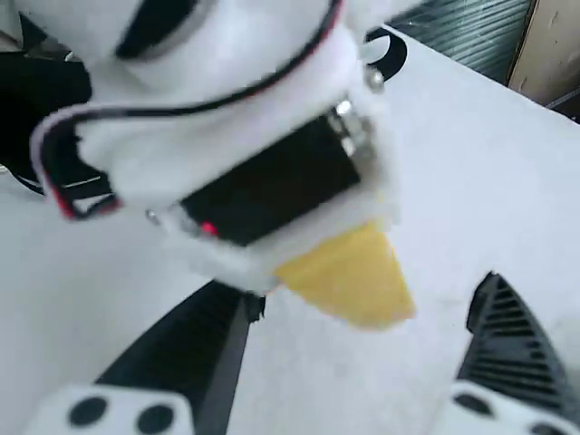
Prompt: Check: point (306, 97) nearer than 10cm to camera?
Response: yes

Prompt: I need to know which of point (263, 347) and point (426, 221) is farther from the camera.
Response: point (426, 221)

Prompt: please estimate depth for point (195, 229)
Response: ~7.8cm

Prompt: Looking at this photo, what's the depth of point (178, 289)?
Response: ~32.0cm

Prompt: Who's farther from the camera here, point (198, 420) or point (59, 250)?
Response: point (59, 250)

